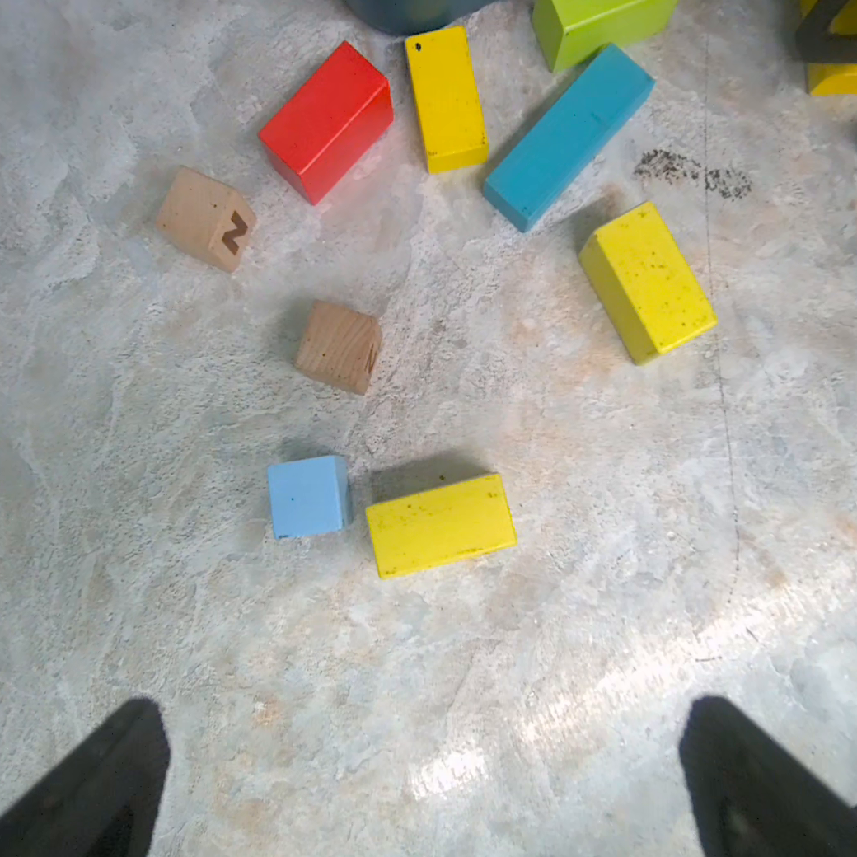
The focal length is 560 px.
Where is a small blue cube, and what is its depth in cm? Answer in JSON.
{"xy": [309, 498], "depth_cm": 23.0}
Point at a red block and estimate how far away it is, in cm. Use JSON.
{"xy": [328, 122], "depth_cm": 24.7}
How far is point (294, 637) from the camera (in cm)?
25.2
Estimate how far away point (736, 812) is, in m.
0.081
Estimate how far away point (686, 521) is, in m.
0.253
